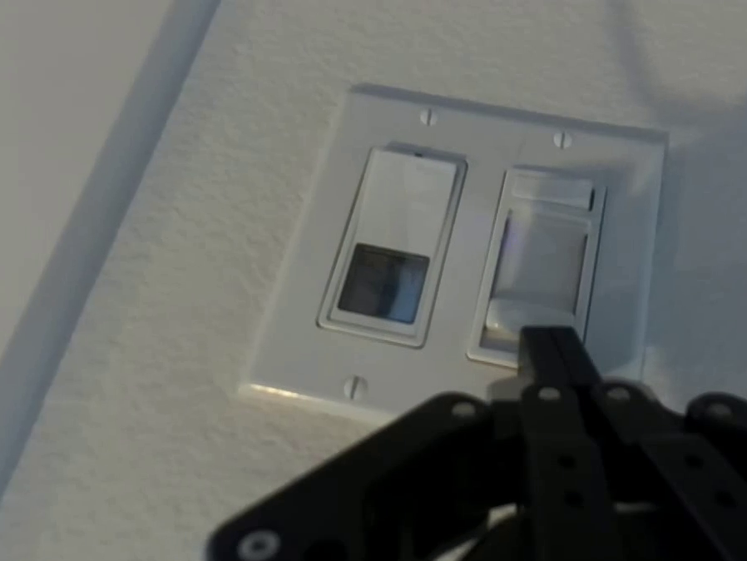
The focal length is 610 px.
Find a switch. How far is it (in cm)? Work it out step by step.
Position in the image: (547, 223)
Endpoints: (486, 260), (592, 280)
Apparent size = sqrt((592 - 486)^2 + (280 - 260)^2) = 108 px
Actual size ≈ 3.2 cm
Distance from the camera = focal length * actual size / apparent size = 610 * 3.2 / 108 = 18.1 cm
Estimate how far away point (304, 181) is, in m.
0.21
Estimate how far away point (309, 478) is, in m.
0.10
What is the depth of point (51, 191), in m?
0.19
